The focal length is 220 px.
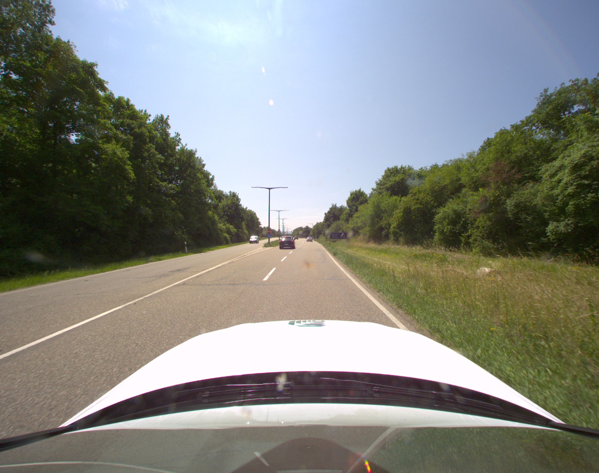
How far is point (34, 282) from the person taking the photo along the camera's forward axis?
8.45 m

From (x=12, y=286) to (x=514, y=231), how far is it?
27178 mm

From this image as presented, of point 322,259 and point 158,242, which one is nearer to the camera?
point 322,259

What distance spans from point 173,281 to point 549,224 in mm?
18922

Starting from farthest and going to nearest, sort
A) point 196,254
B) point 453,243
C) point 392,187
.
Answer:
point 392,187
point 196,254
point 453,243

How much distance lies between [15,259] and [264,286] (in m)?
13.2

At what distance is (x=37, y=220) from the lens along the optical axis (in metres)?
14.0

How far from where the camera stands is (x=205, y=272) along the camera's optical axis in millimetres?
9937

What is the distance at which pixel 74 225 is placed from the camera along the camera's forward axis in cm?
1449

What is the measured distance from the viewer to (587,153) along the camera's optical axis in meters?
11.0

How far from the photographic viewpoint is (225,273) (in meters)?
9.47

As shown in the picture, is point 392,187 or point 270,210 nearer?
point 270,210

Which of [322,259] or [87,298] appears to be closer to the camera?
[87,298]

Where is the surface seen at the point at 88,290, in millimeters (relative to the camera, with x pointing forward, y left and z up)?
(7026, 6749, -1715)

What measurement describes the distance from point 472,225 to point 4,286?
26.8m

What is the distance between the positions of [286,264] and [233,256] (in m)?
7.41

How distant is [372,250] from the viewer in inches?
844

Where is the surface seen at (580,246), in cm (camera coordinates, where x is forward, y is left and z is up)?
(1174, -1450, -57)

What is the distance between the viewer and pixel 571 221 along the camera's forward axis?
11392 mm

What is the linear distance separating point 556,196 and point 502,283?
12946mm

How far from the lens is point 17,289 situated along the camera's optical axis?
749 centimetres

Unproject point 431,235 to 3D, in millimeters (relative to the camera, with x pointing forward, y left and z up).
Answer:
(23156, -13200, -7)

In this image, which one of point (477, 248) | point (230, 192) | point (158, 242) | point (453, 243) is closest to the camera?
point (477, 248)
